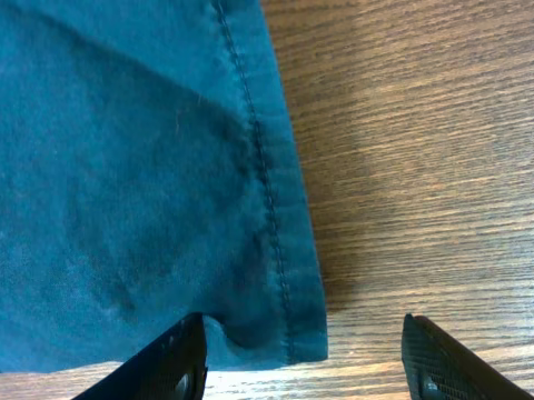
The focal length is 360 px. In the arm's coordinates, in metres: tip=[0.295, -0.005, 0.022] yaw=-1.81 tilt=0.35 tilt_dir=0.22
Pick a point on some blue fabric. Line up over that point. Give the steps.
Blue fabric: pixel (134, 212)
Spot straight below the gripper: (316, 318)
Gap right in the picture ≈ -0.055 m
Gap up in the picture ≈ 0.029 m
Picture right, in the arm's axes = (cos(yaw), sin(yaw)) = (cos(-1.81), sin(-1.81)) = (-0.237, -0.972)
Picture up, in the arm's axes = (-sin(yaw), cos(yaw)) = (0.972, -0.237)
Move = gap right × picture right + gap up × picture up = -0.055 × (-0.237, -0.972) + 0.029 × (0.972, -0.237) = (0.041, 0.047) m
Target = tip + move = (0.295, -0.005) + (0.041, 0.047) = (0.336, 0.042) m
Length of the move = √(0.041² + 0.047²) = 0.062 m
Already lined up (within 0.02 m)? 0.062 ≥ 0.02, so no
